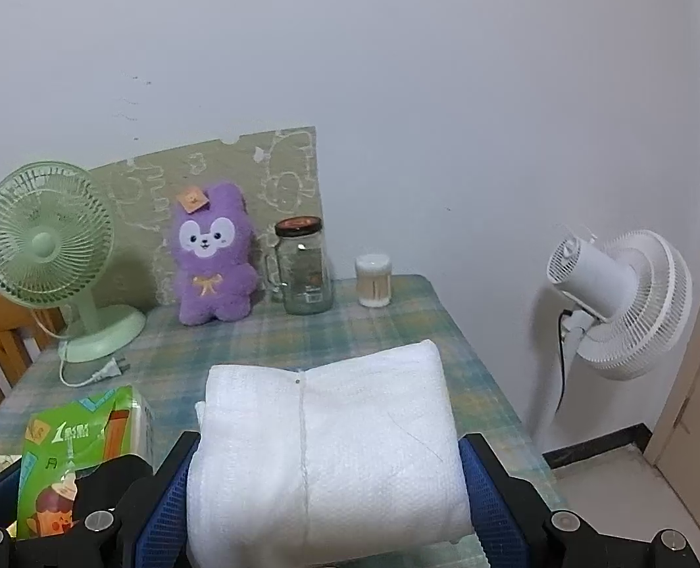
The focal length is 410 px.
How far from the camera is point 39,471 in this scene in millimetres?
94

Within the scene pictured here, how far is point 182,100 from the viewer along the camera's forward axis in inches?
22.78

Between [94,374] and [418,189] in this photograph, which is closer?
[94,374]

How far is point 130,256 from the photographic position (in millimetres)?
663

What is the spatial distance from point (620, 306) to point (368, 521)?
2.256 ft

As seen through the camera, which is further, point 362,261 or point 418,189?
point 418,189

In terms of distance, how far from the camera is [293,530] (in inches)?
3.31

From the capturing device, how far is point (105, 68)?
527mm

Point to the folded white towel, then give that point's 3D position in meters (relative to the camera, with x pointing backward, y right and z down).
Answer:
[329,461], at (-0.095, -0.005, 0.044)

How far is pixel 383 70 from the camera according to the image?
1.987 feet

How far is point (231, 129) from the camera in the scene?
61.2cm

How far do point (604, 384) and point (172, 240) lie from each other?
3.693 feet

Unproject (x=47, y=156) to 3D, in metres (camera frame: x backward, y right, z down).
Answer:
(-0.561, -0.539, -0.253)

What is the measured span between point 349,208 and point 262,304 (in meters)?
0.219

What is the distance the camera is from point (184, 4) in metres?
0.511

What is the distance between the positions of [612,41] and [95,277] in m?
1.051

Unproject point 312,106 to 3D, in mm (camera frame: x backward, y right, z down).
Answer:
(-616, -58, -292)

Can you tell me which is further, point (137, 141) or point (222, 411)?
point (137, 141)
